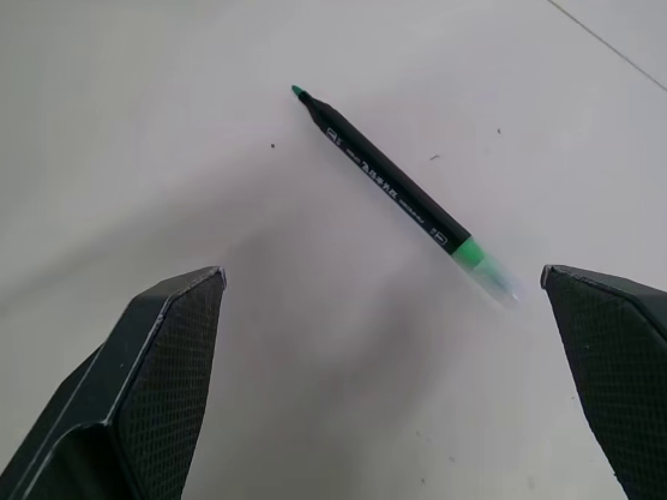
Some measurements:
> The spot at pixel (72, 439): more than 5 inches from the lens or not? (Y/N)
N.
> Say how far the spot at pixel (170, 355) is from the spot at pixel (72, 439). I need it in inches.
Roughly 0.7 inches.
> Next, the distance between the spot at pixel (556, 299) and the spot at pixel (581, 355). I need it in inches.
Roughly 0.6 inches.
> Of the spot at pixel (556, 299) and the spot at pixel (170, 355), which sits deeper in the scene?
The spot at pixel (556, 299).
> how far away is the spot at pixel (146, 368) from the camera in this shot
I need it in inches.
Roughly 2.5 inches.
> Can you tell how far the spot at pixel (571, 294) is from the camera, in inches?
Roughly 3.7 inches.
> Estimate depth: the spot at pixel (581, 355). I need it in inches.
Roughly 3.5 inches.
